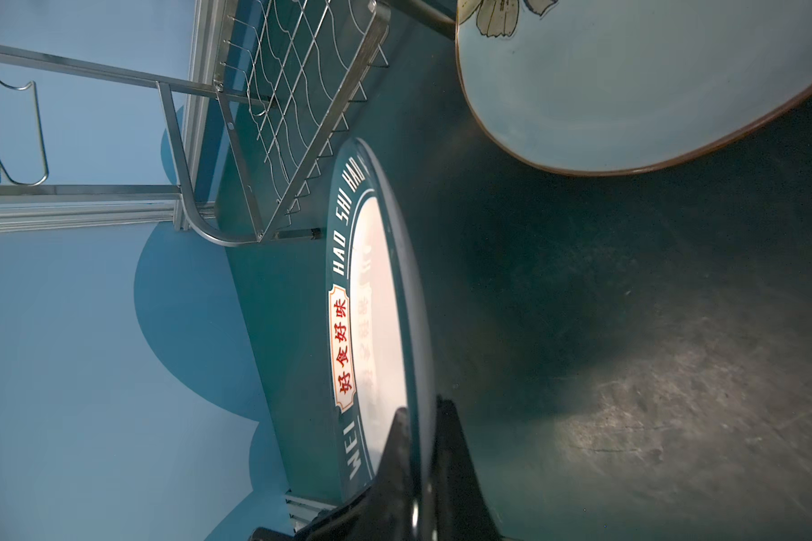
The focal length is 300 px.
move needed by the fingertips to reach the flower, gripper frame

6.0 cm right; 12.5 cm up; 19.1 cm forward.

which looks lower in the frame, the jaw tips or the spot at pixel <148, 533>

The spot at pixel <148, 533>.

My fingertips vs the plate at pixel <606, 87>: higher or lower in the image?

Lower.

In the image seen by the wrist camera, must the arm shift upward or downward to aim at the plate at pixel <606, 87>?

Up.

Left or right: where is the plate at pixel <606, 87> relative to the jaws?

Right.

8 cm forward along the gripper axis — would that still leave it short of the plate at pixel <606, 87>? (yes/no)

Yes.

